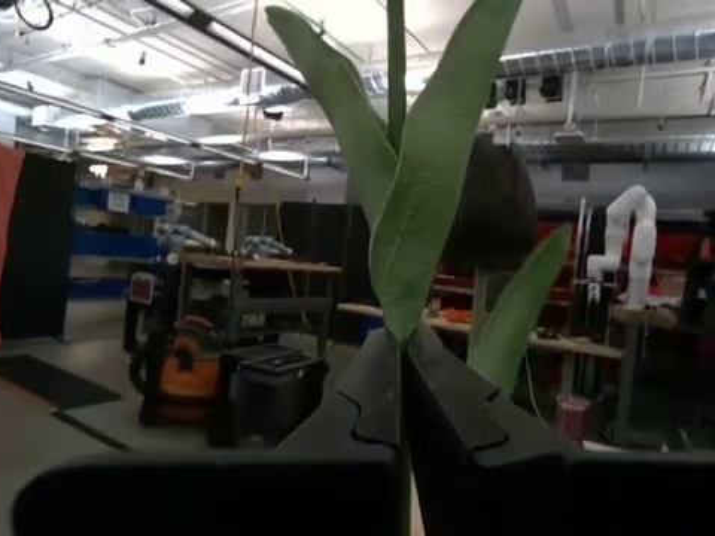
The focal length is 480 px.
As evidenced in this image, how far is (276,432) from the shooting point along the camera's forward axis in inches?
92.64

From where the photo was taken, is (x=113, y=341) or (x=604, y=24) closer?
(x=604, y=24)

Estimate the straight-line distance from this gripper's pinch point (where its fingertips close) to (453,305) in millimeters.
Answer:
3562

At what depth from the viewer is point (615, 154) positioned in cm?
436.9

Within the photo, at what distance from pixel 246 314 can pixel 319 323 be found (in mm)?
708

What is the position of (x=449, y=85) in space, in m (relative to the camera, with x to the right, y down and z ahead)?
(0.020, -0.040, 0.107)

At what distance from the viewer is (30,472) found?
6.738 feet

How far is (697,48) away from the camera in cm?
309.8

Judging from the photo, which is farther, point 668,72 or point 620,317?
point 668,72

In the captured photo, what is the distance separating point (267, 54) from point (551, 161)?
294.3cm

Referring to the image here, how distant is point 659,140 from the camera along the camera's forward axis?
3994 millimetres

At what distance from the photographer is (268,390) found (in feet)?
7.651

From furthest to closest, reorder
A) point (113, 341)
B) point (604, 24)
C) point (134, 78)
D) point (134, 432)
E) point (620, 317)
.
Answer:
point (134, 78), point (113, 341), point (604, 24), point (134, 432), point (620, 317)

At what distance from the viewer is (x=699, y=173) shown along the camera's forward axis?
13.522ft

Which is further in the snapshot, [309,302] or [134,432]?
[309,302]

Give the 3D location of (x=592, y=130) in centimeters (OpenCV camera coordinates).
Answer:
(207.0, -121.5, 422.4)

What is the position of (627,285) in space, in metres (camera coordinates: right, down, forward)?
(1.301, 0.083, 2.295)

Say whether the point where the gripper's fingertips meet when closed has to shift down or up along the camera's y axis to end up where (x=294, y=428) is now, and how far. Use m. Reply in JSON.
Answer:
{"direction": "down", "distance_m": 0.788}

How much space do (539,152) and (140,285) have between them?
3.762 m

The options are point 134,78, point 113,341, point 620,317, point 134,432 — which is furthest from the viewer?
point 134,78

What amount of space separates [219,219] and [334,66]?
5.432 meters

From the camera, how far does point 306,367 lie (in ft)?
8.167

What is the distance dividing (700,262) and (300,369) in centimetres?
218.2

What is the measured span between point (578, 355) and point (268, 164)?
412.0cm

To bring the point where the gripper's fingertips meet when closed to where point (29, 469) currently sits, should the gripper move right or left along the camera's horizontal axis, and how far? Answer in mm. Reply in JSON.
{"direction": "left", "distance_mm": 1441}

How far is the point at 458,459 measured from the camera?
0.214 ft

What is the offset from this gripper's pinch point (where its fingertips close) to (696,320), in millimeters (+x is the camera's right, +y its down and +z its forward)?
(275, 25, 291)
